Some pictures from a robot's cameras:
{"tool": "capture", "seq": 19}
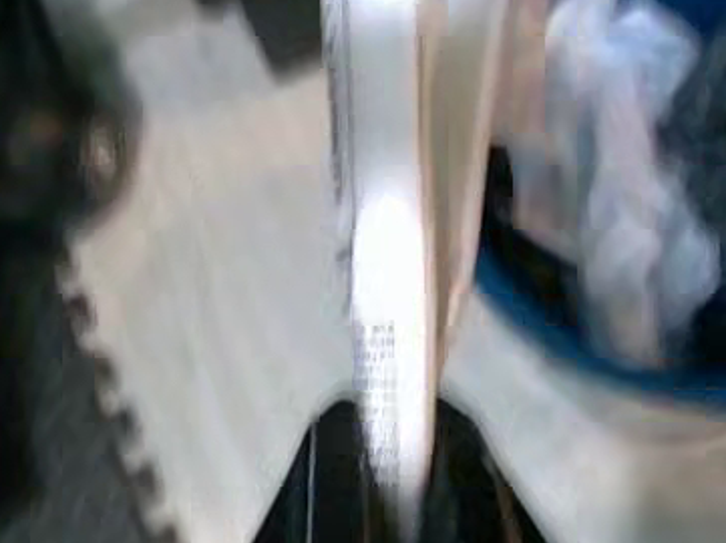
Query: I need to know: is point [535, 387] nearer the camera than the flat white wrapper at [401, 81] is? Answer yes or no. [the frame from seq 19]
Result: no
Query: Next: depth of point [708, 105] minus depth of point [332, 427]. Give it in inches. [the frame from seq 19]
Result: The gap is 16.8 in.
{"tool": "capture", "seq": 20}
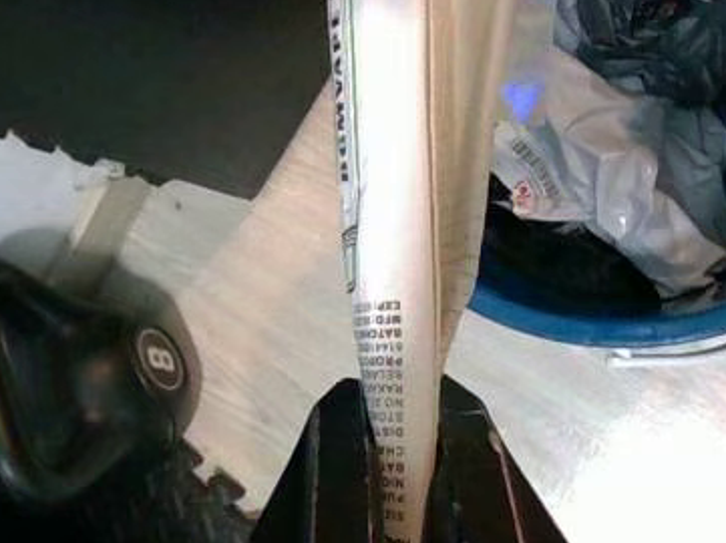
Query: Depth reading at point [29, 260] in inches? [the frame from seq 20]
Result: Point [29, 260] sits about 29.5 in away.
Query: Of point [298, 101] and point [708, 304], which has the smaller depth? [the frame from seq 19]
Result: Point [708, 304] is the nearer one.
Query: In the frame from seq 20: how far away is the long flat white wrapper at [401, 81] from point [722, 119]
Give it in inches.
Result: They're about 21.6 in apart.
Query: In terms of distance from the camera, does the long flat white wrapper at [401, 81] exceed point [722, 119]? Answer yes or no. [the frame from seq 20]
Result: no
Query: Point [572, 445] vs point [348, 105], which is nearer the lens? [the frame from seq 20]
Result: Point [348, 105] is closer.
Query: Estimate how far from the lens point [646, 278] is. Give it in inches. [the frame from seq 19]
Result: Its depth is about 19.7 in.
